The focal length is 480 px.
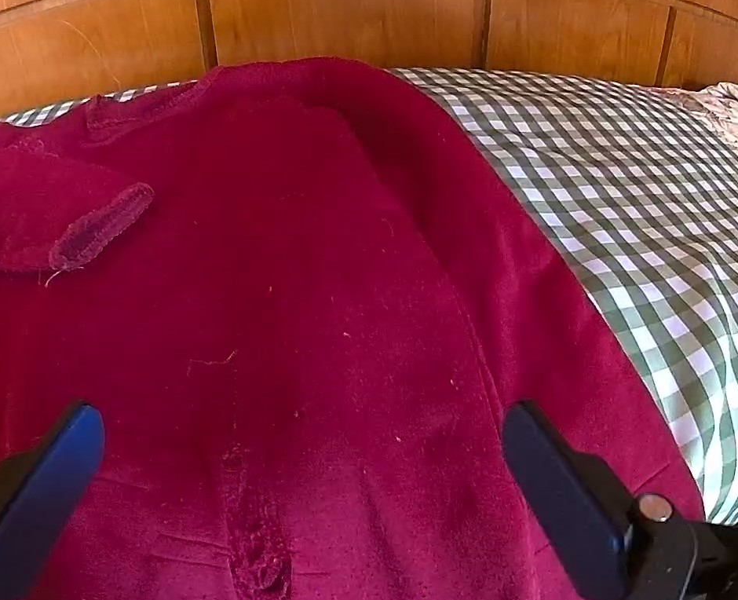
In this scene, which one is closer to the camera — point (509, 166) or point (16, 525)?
point (16, 525)

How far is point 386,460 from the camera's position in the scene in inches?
7.35

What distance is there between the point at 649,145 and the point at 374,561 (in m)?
0.490

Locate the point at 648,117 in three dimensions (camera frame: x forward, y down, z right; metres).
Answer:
(0.497, -0.213, 0.355)

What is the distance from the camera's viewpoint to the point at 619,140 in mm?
447

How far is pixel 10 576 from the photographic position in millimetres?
54

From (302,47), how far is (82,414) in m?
0.627

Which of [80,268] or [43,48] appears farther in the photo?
[43,48]

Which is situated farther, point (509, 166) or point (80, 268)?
point (509, 166)

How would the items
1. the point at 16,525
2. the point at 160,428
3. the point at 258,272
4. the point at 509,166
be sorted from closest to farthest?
the point at 16,525 → the point at 160,428 → the point at 258,272 → the point at 509,166

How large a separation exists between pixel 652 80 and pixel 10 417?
1002mm

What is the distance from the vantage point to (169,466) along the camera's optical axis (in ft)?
0.594

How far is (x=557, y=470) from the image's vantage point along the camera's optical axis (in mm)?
85

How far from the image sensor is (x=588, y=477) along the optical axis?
0.079 m

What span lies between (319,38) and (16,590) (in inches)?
26.49

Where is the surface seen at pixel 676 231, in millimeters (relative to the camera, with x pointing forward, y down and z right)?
(333, -50, 252)

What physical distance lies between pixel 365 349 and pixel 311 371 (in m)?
0.025

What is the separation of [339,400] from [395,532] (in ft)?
0.195

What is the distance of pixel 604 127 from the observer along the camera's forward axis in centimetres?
46.3

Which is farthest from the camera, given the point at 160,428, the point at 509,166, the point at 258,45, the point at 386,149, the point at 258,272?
the point at 258,45

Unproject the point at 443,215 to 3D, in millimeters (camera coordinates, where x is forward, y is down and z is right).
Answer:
(261, -46, 41)

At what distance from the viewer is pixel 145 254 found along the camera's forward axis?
0.856 feet

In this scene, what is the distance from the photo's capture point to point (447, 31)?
0.615m
